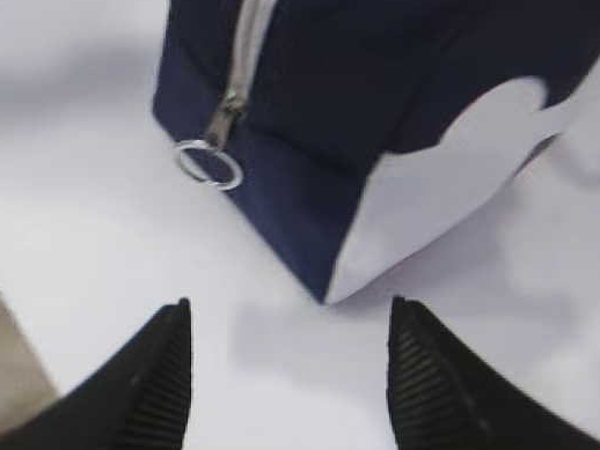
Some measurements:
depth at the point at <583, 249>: 31.8cm
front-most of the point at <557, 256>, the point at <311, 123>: the point at <311, 123>
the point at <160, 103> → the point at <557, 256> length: 22.4cm
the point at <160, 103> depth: 25.6cm
